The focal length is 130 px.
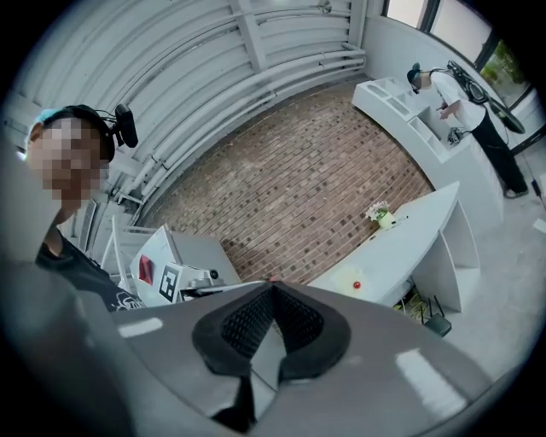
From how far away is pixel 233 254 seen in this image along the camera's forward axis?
110.6 cm

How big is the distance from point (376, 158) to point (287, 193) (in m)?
0.98

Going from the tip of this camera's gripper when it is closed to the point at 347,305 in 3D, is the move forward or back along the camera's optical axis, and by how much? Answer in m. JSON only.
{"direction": "back", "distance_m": 0.046}

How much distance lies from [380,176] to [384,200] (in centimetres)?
23.7

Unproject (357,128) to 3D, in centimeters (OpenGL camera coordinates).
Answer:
(92.1, 96.7, -110.0)

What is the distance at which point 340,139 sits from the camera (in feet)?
3.64

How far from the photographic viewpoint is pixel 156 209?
1403 millimetres

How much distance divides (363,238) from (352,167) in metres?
0.65

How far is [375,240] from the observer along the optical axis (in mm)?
760

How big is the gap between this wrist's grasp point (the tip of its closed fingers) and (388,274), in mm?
591

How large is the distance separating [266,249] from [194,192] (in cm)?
101.8

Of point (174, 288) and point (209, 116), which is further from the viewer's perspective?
point (209, 116)

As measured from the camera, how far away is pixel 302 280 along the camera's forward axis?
96.8 centimetres

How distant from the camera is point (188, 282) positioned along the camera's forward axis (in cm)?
16.8

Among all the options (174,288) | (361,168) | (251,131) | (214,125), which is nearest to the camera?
(174,288)

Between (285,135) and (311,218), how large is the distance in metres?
0.91

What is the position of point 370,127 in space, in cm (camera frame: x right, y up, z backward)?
(109.4, 100.7, -107.7)

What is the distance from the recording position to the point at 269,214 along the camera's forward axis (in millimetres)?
1108

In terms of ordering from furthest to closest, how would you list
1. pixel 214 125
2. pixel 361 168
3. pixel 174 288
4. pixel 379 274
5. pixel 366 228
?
1. pixel 214 125
2. pixel 361 168
3. pixel 366 228
4. pixel 379 274
5. pixel 174 288

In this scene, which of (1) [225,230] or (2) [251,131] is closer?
(1) [225,230]

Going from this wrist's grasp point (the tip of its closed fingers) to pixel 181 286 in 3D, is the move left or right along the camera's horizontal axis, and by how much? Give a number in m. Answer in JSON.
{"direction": "left", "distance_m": 0.130}

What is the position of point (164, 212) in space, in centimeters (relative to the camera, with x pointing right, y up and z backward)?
(-140.3, 5.9, -136.0)

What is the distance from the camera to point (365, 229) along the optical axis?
94.2 cm

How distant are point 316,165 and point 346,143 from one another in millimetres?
430

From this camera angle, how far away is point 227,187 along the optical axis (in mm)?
1230

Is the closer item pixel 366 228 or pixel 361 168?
pixel 366 228

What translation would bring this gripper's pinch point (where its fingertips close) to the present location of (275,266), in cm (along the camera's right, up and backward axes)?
(1.8, -36.1, -92.0)
